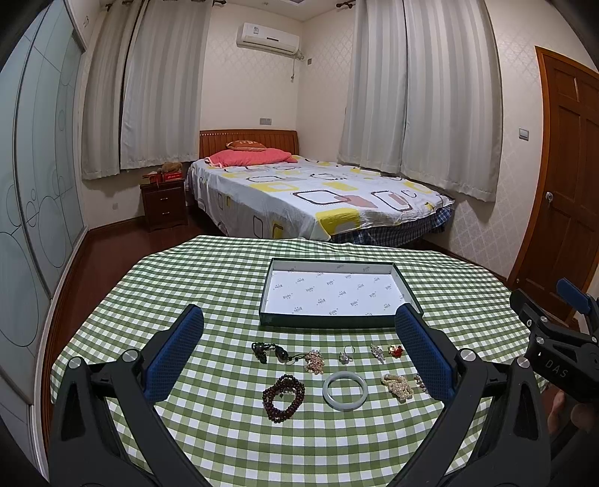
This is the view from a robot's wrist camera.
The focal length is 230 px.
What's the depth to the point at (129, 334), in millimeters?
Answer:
337 mm
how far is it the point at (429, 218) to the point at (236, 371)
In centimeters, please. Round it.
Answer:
149 cm
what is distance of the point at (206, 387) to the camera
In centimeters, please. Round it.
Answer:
28 cm
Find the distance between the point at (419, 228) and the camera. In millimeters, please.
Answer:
1324 mm
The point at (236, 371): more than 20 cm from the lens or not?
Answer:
yep
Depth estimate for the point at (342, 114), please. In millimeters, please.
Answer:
2311 mm
